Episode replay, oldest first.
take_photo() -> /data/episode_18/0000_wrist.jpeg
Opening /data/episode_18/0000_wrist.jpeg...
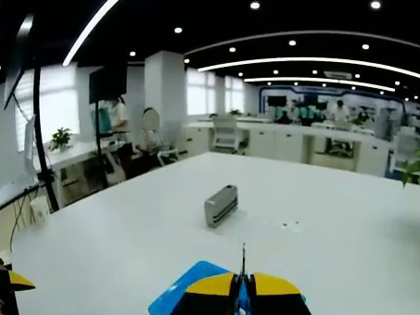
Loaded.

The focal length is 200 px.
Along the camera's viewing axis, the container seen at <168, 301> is 0.21 metres out.
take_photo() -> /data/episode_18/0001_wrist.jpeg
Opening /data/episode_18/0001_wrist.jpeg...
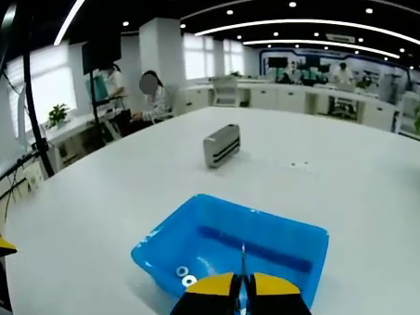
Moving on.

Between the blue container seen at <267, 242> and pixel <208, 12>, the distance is 4.94 metres.
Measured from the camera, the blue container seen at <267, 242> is 0.20 metres away.
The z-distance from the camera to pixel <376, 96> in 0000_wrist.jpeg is 3.75 metres.
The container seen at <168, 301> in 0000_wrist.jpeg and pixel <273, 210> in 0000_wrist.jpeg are 0.38 metres apart.
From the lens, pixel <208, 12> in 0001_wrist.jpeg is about 3.67 metres away.
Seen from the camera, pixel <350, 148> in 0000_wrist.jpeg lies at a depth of 3.93 metres.
